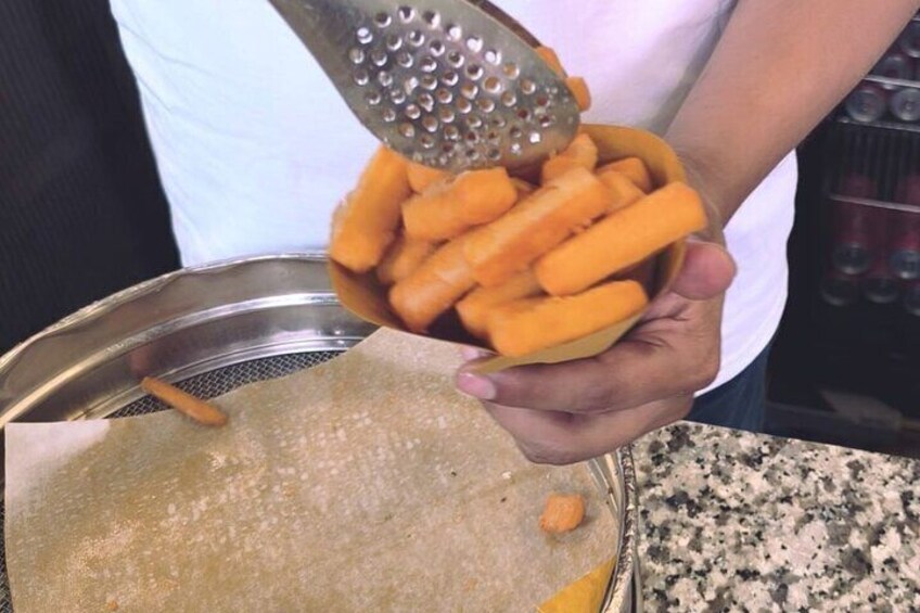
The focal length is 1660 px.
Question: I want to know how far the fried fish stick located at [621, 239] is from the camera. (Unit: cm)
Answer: Approximately 59.2 cm

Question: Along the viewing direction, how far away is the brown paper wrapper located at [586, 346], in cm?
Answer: Approximately 61.8 cm

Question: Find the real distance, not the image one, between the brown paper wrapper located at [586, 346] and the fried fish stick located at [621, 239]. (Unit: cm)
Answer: Approximately 4.8 cm

